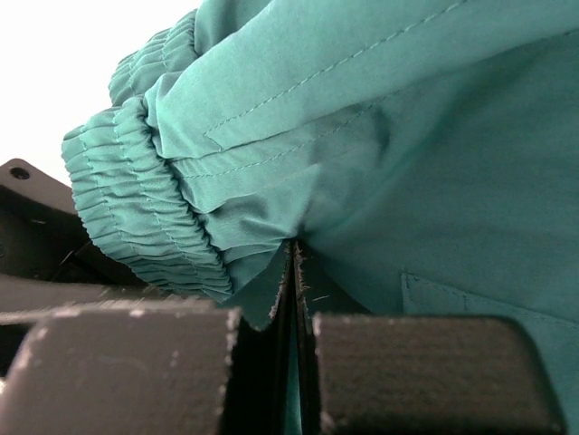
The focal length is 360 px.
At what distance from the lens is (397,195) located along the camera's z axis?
0.108 metres

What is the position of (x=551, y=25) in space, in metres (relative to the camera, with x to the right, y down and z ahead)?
(0.054, -0.040, 0.072)

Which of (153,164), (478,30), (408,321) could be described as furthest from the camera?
(153,164)

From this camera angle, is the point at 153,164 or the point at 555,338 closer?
the point at 555,338

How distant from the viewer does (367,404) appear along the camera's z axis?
0.095 feet

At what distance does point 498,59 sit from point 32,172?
21.7 cm

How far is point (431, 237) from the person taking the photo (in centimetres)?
10.4

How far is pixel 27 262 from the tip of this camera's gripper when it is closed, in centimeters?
13.3

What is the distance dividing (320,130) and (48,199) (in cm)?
15.4

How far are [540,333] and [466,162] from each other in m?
0.048

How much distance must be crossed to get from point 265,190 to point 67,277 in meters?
0.130

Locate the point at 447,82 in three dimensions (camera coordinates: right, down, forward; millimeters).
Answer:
(41, -36, 92)

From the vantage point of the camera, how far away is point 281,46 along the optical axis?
0.292ft

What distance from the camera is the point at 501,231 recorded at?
9.2cm

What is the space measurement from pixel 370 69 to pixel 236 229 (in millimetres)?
78

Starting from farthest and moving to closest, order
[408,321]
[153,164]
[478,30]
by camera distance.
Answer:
[153,164] > [478,30] > [408,321]

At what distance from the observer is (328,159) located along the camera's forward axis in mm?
112

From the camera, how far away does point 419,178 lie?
0.339 ft

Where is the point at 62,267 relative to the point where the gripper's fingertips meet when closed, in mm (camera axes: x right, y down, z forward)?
(-120, 9, 36)

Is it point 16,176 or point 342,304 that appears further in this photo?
point 16,176

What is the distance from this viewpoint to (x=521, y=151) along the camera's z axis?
8.7 centimetres

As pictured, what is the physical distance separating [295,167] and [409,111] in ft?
0.128

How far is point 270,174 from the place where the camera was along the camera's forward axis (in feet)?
0.393

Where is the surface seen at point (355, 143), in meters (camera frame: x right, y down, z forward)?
(0.020, -0.023, 0.107)

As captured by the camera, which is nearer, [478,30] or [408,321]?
[408,321]

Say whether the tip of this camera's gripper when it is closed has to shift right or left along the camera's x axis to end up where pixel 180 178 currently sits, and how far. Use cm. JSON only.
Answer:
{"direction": "left", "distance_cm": 4.2}

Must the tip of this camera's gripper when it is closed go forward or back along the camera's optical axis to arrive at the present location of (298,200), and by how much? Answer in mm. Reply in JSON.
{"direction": "back", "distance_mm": 27}
